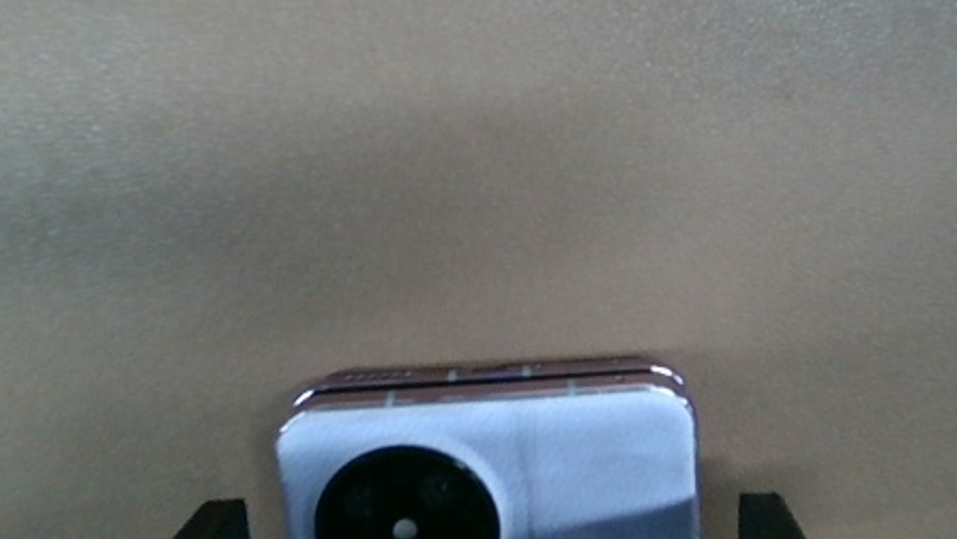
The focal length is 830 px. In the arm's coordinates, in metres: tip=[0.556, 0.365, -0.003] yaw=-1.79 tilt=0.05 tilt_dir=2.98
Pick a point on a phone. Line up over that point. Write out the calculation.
Phone: at (486, 537)
Spot straight below the gripper: (495, 509)
Error right in the image ≈ -0.001 m
Error up in the image ≈ 0.008 m (measured in the arm's xy plane; from this camera angle, the point appears below the landing spot)
Image right, in the arm's axes = (cos(yaw), sin(yaw)) = (cos(-1.79), sin(-1.79)) = (-0.217, -0.976)
Image up, in the arm's axes = (-sin(yaw), cos(yaw)) = (0.976, -0.217)
Move = error right · image right + error up · image up = -0.001 · (-0.217, -0.976) + 0.008 · (0.976, -0.217) = (0.008, -0.001) m
Goal = tip + move = (0.556, 0.365) + (0.008, -0.001) = (0.564, 0.364) m
Distance to move = √(0.008² + (-0.001)²) = 0.008 m
Lined up to begin with (within 0.02 m)? 0.008 < 0.02, so yes
